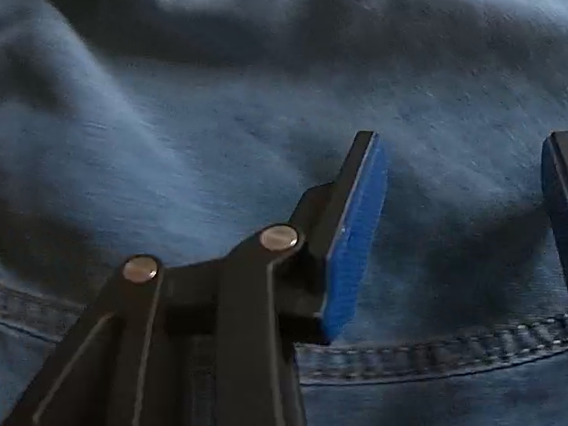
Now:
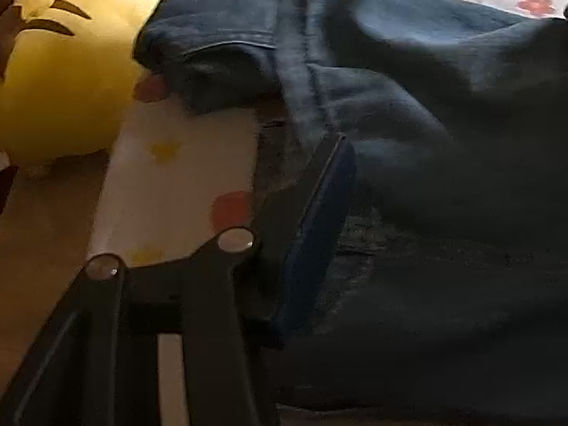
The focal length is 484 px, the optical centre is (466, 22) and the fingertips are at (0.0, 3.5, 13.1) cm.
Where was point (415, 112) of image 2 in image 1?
[62, 53]
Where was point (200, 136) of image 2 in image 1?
out of view
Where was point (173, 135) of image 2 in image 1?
out of view
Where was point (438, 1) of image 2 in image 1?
out of view
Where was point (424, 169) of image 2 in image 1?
[63, 159]
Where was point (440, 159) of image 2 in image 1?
[93, 137]
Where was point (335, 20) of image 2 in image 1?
out of view
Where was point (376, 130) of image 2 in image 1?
[9, 91]
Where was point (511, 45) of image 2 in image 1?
out of view
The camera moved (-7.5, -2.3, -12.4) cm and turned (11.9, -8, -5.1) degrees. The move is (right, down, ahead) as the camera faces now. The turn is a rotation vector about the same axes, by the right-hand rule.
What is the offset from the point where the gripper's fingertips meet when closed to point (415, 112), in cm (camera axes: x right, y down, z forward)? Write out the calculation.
In image 1: (62, 53)
Lens distortion: too large to triangulate
Depth ≈ 23.7 cm
Right of the camera = (x - centre x) * depth / focal length = (415 - 466) * 23.7 / 484 = -2.5 cm
Down from the camera = (y - centre y) * depth / focal length = (112 - 22) * 23.7 / 484 = 4.4 cm
Offset = (right, down, depth) - fingertips = (-2.5, 4.4, 23.7) - (0.0, 3.5, 13.1) = (-2.5, 0.9, 10.6) cm
Would the fingertips close on that exact spot? no
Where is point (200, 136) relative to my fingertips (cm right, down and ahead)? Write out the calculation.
In image 1: out of view, so can't triangulate
Depth ≈ 26.9 cm
Right of the camera ≈ -17.0 cm
Down from the camera ≈ 7.3 cm
Offset = (right, down, depth) - fingertips = (-17.0, 7.3, 26.9) - (0.0, 3.5, 13.1) = (-17.0, 3.8, 13.8) cm
Would the fingertips close on that exact spot? no
